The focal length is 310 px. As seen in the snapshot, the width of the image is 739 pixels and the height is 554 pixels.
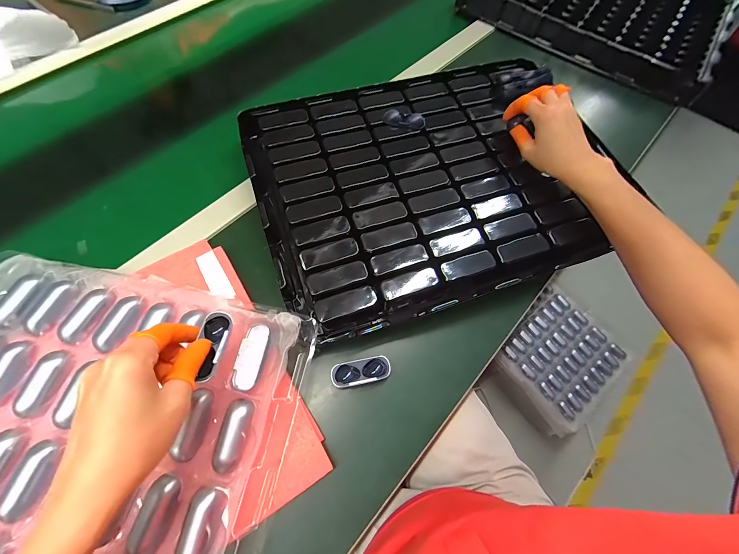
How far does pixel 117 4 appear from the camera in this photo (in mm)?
581

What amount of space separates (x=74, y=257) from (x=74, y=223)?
0.143ft

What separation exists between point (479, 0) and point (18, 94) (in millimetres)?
820

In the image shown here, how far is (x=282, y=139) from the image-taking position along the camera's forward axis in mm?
417

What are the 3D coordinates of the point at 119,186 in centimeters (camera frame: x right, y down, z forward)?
(-33.5, -12.1, 42.1)

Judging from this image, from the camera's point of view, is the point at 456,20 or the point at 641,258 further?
the point at 456,20

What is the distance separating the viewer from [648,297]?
33.7cm

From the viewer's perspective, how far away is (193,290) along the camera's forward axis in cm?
33.2

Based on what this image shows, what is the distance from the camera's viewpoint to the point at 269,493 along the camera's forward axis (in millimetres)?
270

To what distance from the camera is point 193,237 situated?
0.39m

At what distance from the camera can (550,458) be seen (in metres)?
0.99

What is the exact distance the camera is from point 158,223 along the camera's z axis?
44.1cm

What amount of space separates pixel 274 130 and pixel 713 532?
54.4cm

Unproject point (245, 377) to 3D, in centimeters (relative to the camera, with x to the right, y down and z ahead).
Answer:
(-11.4, 9.3, 29.0)

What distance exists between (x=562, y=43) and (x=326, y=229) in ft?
1.91

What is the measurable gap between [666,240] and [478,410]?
33.3cm

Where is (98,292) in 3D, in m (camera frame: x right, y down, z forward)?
(-0.282, 0.016, 0.327)

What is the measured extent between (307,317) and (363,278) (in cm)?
7.2

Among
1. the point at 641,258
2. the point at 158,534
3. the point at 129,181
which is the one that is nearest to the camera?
the point at 158,534

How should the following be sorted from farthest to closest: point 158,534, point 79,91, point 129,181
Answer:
1. point 79,91
2. point 129,181
3. point 158,534

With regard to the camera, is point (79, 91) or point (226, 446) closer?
point (226, 446)

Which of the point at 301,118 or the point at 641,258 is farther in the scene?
the point at 301,118

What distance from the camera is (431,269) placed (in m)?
0.34
